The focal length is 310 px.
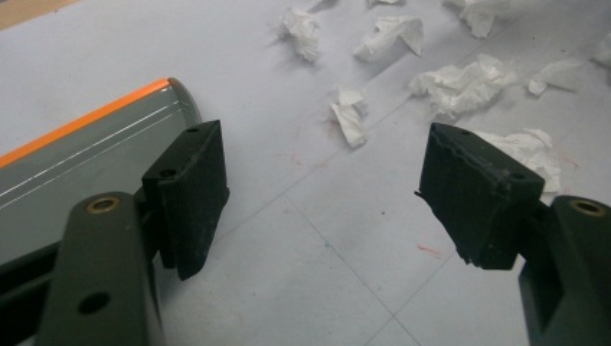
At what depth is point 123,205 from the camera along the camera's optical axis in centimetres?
7.5

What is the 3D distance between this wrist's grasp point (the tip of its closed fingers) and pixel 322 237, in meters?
0.085

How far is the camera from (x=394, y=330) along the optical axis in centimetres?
15.7

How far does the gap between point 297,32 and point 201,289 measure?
196 mm

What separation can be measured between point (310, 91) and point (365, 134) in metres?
0.057

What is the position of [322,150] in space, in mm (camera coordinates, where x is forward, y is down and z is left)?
(212, -15, -11)

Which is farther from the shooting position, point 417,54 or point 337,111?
point 417,54

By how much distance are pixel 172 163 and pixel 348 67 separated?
0.201 meters

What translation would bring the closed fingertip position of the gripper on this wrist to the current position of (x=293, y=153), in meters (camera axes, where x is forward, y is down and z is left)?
(0.103, -0.009, 0.013)

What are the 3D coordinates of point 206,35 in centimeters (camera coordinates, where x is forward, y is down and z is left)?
(27.4, -12.2, 8.7)

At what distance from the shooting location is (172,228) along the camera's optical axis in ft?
0.261

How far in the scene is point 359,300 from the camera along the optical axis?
6.48 inches

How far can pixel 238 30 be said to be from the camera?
0.907 ft

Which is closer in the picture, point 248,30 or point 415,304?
point 415,304

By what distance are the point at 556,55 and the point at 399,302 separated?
241 mm

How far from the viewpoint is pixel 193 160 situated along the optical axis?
84 millimetres

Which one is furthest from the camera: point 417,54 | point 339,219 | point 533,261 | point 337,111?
point 417,54

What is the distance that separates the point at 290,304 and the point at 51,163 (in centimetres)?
18.3

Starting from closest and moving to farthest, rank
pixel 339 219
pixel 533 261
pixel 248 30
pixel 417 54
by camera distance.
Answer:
pixel 533 261, pixel 339 219, pixel 417 54, pixel 248 30

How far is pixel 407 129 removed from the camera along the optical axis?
0.219 meters

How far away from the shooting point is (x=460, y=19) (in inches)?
10.86

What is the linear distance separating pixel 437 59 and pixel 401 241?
15.9 centimetres

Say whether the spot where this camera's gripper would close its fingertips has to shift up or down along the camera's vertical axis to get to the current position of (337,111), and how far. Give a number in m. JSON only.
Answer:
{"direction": "up", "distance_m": 0.037}

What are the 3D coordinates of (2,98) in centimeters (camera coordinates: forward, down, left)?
(23.9, -5.7, 23.3)

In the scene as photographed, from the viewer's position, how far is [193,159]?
0.085m

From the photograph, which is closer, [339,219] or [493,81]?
[339,219]

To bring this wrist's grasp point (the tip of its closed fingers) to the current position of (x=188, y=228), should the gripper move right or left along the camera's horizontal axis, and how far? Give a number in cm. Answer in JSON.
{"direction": "left", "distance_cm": 3.5}
